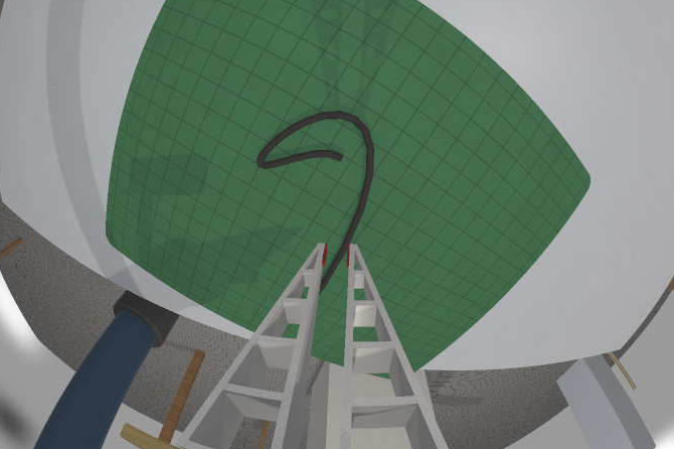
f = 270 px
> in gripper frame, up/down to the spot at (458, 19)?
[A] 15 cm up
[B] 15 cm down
A
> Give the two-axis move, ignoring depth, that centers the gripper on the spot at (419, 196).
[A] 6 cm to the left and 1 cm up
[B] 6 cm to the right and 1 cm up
B
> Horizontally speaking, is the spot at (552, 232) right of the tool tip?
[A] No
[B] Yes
B
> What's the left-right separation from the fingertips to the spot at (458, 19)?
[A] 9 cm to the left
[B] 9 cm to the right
B
